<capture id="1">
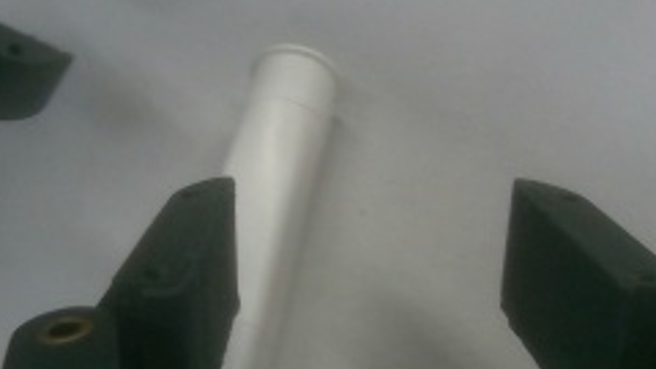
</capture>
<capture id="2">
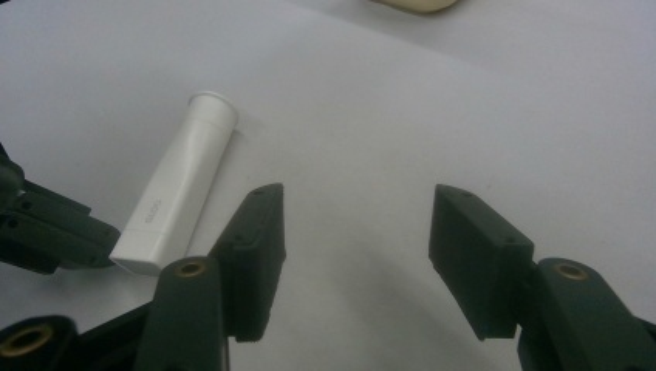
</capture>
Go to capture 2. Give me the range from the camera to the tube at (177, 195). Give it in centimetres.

14.7

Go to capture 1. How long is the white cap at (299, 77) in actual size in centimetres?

2.3

